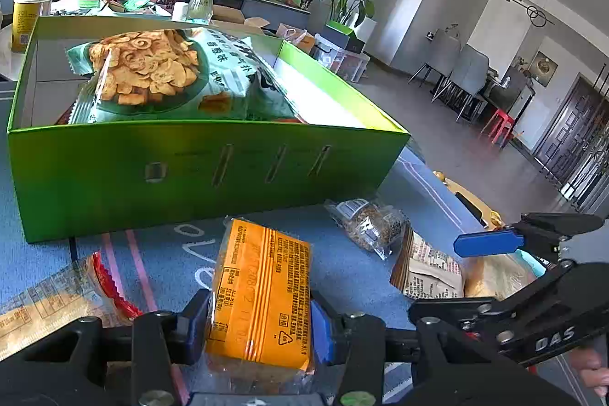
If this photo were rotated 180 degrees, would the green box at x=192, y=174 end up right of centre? yes
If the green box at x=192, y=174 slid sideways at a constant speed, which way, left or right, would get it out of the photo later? right
